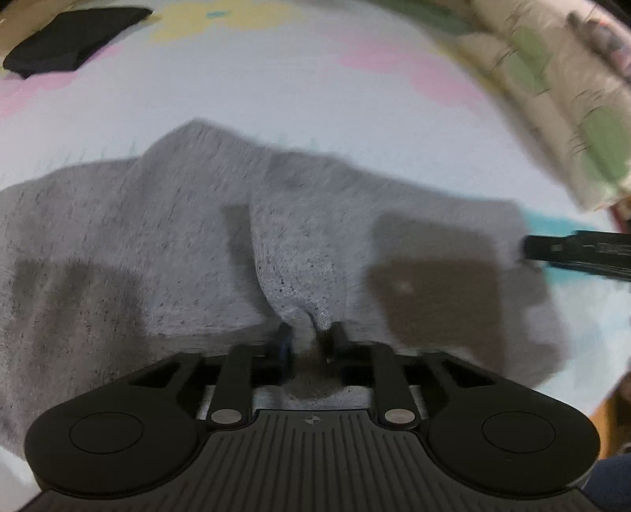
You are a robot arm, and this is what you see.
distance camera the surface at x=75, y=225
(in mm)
The surface at x=75, y=225 sits about 161 mm away.
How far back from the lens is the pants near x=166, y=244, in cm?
Roughly 17.4 cm from the viewpoint.
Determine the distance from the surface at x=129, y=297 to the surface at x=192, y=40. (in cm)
Roughly 38.2 cm.
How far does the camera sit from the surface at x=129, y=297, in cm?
Maybe 15.8 cm.
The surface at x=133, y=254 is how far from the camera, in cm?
The camera is 16.7 cm from the surface at x=133, y=254.
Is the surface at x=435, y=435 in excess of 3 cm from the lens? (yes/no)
yes
